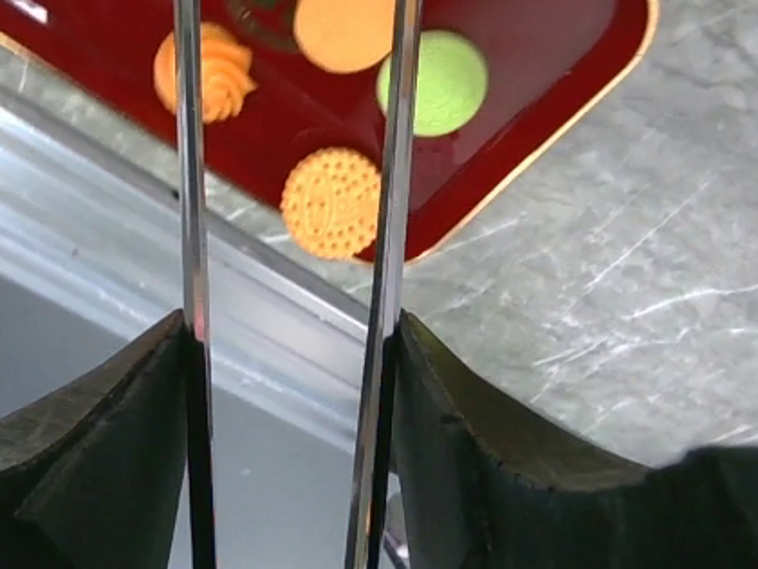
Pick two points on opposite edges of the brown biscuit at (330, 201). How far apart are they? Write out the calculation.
True span ≈ 4.8 cm
Edge pixels: (330, 149), (330, 259)
Span in the image = 259 - 149 = 110 px
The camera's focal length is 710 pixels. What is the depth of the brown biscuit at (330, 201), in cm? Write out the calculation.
Depth = focal length · true span / span in the image = 710 · 4.8 / 110 = 31.0 cm
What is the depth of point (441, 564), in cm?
8.5
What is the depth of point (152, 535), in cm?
10.9
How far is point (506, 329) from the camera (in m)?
0.386
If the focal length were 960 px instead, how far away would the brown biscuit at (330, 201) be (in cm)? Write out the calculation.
Depth = focal length · true span / span in the image = 960 · 4.8 / 110 = 41.9 cm
